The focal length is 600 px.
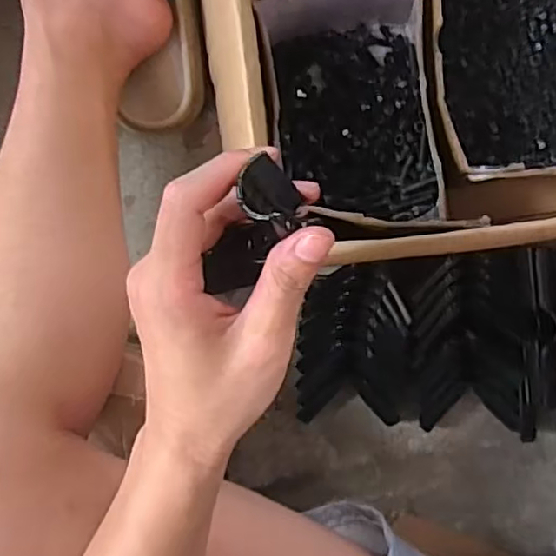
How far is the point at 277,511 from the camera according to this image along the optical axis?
1.432 feet

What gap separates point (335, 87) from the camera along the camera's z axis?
51.1cm

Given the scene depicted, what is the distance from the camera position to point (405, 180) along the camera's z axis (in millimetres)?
495

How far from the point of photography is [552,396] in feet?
1.64

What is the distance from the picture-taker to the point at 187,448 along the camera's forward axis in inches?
11.01

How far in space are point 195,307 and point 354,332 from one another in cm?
24.8

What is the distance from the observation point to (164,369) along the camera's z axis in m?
0.27

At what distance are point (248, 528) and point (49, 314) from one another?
0.621 ft

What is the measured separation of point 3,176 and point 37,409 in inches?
6.53

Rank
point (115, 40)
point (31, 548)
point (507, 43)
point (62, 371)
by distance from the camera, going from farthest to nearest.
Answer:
point (507, 43)
point (115, 40)
point (62, 371)
point (31, 548)

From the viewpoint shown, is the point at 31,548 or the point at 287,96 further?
the point at 287,96

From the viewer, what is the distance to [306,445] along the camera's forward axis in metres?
0.55

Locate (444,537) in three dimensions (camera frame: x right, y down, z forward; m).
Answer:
(0.148, 0.231, 0.553)

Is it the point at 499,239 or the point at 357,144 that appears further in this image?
the point at 357,144

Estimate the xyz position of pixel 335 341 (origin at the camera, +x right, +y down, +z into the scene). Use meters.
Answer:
(0.045, 0.050, 0.484)

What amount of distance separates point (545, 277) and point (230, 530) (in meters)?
0.32

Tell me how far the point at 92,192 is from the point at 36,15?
0.480ft

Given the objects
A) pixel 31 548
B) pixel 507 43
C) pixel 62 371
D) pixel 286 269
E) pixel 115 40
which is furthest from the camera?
pixel 507 43

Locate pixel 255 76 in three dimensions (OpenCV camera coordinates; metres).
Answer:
(-0.016, -0.143, 0.414)

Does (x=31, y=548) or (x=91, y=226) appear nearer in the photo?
(x=31, y=548)

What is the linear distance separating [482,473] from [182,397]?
0.38 metres

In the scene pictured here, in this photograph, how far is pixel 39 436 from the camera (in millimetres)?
359

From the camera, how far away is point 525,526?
1.790 feet
